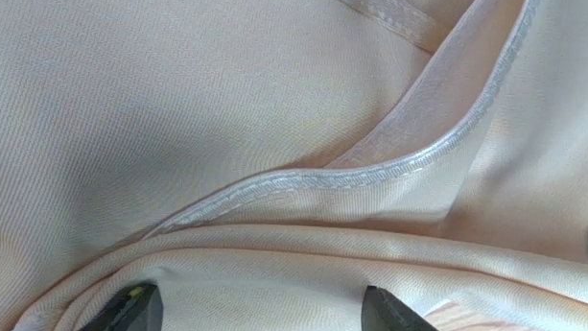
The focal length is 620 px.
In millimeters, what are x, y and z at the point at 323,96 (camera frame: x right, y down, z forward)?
(7, -16, 154)

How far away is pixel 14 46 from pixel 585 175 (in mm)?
171

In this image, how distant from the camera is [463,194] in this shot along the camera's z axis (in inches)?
7.19

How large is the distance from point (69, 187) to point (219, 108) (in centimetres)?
3.8

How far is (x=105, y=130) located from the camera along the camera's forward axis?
5.31 inches

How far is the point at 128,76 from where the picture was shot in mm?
133

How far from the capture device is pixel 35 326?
13.5cm

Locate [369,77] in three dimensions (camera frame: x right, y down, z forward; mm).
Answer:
(19, -22, 159)

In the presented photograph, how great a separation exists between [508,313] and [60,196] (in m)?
0.125

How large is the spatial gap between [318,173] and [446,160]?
38mm

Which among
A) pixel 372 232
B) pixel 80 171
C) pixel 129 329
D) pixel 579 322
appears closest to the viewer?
pixel 129 329

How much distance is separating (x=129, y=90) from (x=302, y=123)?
0.141 feet

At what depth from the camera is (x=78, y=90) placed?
130mm

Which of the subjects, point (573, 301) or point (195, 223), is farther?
point (573, 301)

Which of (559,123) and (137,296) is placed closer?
(137,296)

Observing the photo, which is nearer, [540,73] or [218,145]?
[218,145]

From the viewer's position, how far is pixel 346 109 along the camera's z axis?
6.23 inches

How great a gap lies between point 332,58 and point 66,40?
0.061m

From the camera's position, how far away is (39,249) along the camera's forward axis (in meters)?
0.134

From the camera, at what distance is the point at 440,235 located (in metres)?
0.181

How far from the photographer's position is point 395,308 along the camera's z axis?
126 millimetres

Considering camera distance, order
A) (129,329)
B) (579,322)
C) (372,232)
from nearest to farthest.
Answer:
(129,329), (372,232), (579,322)

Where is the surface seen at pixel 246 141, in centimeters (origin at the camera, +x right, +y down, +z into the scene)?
(-1.2, -0.6, 15.0)
